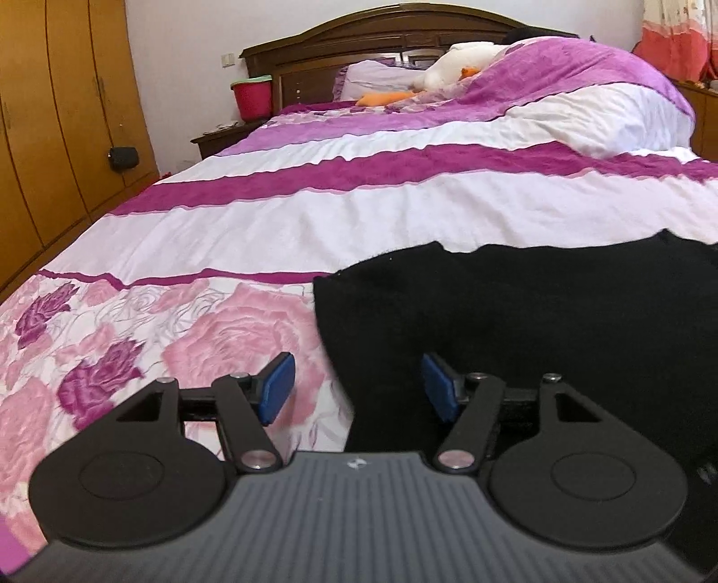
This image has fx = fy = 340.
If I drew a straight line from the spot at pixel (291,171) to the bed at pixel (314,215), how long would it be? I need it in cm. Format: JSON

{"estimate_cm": 26.3}

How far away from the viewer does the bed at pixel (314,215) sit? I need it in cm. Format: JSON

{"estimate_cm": 36.8}

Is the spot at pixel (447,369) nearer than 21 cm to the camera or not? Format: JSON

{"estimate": true}

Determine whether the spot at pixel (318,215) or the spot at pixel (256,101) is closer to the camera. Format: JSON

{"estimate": "spot at pixel (318,215)"}

